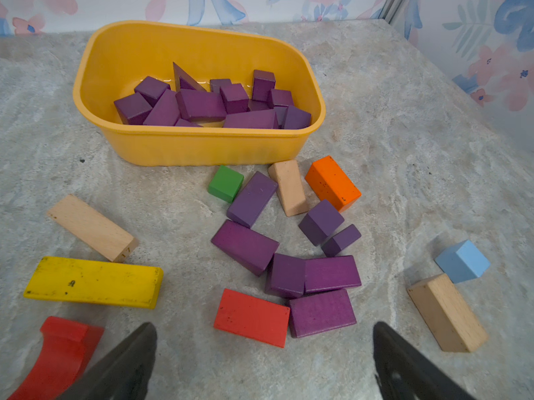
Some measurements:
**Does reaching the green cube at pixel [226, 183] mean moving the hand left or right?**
Left

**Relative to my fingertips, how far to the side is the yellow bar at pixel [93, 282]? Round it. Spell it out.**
Fourteen centimetres to the left

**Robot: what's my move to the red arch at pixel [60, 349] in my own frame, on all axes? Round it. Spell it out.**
Fourteen centimetres to the left / six centimetres down / three centimetres forward

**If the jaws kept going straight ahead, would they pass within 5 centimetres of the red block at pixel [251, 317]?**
No

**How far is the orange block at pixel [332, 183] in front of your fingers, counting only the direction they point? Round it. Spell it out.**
Seventeen centimetres

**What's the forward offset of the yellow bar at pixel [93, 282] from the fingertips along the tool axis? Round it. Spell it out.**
Seven centimetres

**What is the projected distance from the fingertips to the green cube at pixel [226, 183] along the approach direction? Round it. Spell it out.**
Sixteen centimetres

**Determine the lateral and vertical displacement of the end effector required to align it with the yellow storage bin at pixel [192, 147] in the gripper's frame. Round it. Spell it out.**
Seven centimetres to the left / three centimetres up

